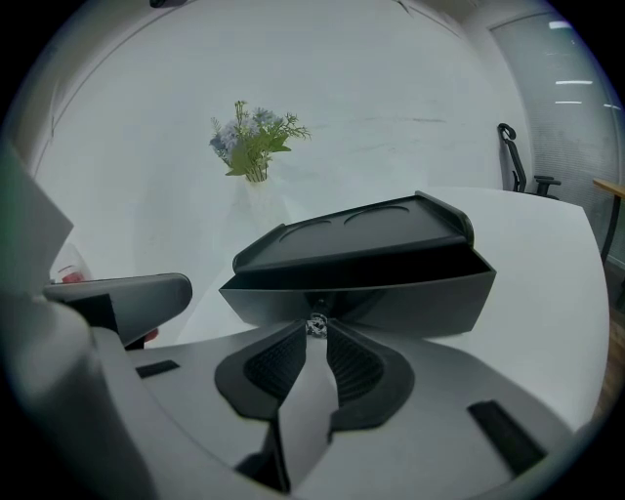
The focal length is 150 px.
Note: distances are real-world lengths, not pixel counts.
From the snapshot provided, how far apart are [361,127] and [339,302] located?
0.545 metres

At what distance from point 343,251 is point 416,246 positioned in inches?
2.15

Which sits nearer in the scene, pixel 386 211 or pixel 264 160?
pixel 386 211

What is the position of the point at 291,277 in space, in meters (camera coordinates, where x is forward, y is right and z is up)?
(0.137, -0.022, -0.028)

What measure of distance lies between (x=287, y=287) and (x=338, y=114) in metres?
0.526

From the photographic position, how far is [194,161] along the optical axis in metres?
0.327

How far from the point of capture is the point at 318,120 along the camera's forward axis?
1.206 ft

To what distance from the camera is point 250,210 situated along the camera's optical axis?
40.9 cm

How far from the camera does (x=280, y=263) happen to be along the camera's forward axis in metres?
0.140

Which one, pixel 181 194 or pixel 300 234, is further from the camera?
pixel 181 194

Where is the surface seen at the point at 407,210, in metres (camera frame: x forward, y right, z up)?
(0.149, 0.105, 0.043)

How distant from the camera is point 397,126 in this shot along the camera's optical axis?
414 mm

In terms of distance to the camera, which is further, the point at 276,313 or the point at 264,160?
the point at 264,160

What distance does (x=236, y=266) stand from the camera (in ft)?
0.537

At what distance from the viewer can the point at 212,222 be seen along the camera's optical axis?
39.2 centimetres

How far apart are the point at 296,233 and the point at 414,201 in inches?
6.54

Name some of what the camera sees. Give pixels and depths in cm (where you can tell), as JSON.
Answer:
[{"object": "small knob", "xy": [314, 325]}, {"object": "box", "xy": [361, 229], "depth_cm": 14.5}]

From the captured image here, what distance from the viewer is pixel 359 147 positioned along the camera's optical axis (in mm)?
418
